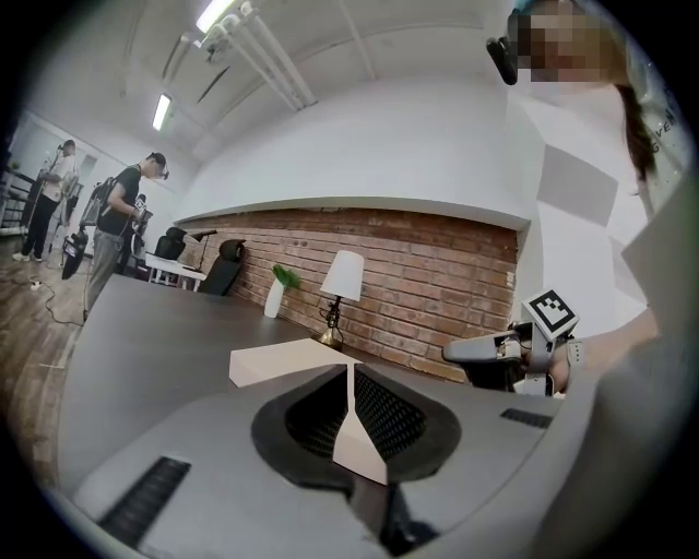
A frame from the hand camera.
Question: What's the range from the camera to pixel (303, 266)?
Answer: 0.945 m

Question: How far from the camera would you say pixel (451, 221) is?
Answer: 0.682 m

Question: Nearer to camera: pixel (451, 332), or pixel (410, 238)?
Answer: pixel (451, 332)

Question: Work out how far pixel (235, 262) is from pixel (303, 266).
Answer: 0.559 m

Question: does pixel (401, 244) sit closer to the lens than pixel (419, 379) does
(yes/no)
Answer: no

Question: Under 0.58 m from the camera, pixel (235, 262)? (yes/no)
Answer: no

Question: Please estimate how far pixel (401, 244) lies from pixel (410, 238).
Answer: 0.049 m

